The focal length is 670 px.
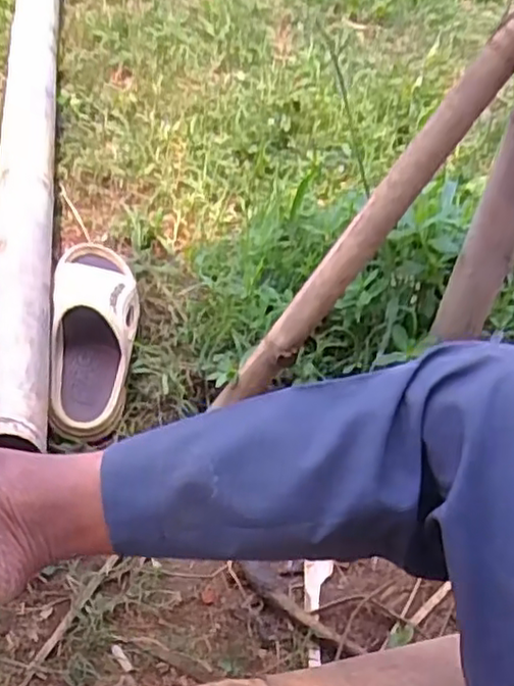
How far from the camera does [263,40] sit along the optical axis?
1445 millimetres

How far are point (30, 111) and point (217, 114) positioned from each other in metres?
0.302

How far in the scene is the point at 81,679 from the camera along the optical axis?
1.974ft

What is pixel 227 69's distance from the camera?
1.360 metres

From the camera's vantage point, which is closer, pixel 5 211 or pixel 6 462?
pixel 6 462

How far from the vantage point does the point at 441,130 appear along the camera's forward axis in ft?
2.210

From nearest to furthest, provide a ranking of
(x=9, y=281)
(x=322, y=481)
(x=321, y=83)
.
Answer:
(x=322, y=481) < (x=9, y=281) < (x=321, y=83)

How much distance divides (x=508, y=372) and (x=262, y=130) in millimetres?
787

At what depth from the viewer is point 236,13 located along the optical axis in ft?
4.917

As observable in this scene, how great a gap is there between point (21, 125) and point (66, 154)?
74 mm

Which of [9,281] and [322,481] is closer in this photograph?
[322,481]

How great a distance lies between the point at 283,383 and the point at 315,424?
0.393m

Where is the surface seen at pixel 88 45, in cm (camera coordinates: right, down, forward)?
(-32.2, -52.4, 142.5)

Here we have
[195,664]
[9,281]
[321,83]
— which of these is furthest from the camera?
[321,83]

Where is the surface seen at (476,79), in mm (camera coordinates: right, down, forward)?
(184, -208, 655)

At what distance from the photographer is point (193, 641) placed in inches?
25.48

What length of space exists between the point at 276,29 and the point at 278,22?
25 mm

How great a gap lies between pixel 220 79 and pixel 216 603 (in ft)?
3.190

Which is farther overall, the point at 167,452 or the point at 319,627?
the point at 319,627

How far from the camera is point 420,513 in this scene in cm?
46.0

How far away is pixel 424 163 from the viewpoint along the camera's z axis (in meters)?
0.686

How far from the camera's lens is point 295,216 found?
932mm

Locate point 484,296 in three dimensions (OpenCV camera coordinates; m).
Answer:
(0.257, -0.039, 0.817)
